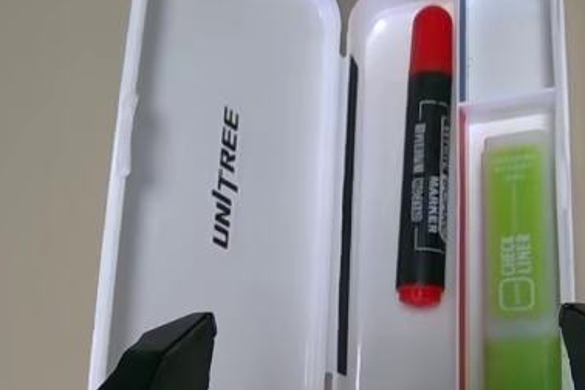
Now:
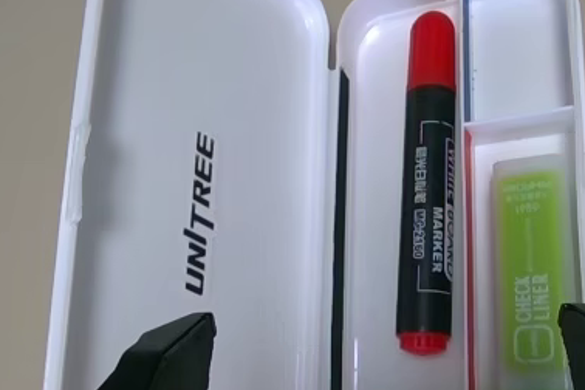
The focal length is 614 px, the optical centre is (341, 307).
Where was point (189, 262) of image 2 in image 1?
[216, 219]
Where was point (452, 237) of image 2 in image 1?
[447, 203]
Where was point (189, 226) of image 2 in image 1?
[216, 188]
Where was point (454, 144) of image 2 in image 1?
[449, 122]
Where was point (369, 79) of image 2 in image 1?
[375, 65]
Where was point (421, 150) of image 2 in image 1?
[420, 127]
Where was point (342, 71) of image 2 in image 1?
[352, 58]
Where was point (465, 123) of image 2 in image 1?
[459, 103]
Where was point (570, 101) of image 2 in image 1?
[552, 84]
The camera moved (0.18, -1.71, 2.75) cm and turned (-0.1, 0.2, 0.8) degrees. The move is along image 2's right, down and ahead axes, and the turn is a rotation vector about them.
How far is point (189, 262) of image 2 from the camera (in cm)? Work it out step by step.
In image 1: (216, 219)
Lens distortion: small
Corrected for the turn = (216, 219) rotated by (0.1, -0.2, -0.8) degrees = (213, 220)
Shift in y = 220 - 262 = -42 px
Pixels from centre = 220 - 307 = -87 px
Depth = (focal length · move down - pixels from centre · move ahead) / shift = (614 · (-1.71) - (-87) · 2.75) / (-42) = (-1049.94 - (-239.25)) / (-42) = -810.69 / (-42) = 19.3 cm
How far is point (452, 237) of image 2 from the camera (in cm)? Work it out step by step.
In image 1: (447, 203)
Lens distortion: small
Corrected for the turn = (447, 203) rotated by (0.1, -0.2, -0.8) degrees = (443, 201)
Shift in y = 201 - 237 = -36 px
Pixels from centre = 201 - 307 = -106 px
Depth = (focal length · move down - pixels from centre · move ahead) / shift = (614 · (-1.71) - (-106) · 2.75) / (-36) = (-1049.94 - (-291.5)) / (-36) = -758.44 / (-36) = 21.1 cm
